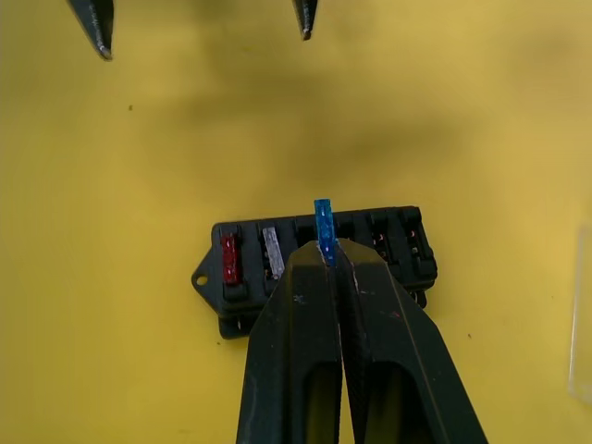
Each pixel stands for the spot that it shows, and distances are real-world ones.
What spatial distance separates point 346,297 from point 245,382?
0.025 meters

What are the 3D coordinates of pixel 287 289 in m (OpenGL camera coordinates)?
(-0.002, -0.014, -0.072)

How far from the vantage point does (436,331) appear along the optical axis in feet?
0.213

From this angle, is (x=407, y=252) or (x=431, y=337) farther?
(x=407, y=252)

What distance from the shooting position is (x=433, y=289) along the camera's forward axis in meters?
0.165

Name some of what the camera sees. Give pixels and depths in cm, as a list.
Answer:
- blue fuse (323, 222): 10.6 cm

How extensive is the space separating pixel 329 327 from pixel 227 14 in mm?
218

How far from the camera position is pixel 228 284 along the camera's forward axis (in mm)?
138

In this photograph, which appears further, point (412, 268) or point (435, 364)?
point (412, 268)

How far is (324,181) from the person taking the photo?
0.592 ft

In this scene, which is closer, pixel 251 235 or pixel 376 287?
pixel 376 287

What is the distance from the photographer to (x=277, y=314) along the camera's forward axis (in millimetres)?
67

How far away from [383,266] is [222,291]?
0.263 feet

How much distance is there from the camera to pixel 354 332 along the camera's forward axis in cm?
6.5

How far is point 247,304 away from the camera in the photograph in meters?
0.138

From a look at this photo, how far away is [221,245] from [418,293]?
87 mm

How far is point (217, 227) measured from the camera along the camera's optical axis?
151mm

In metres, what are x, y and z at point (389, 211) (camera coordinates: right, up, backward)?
(0.041, 0.004, -0.159)
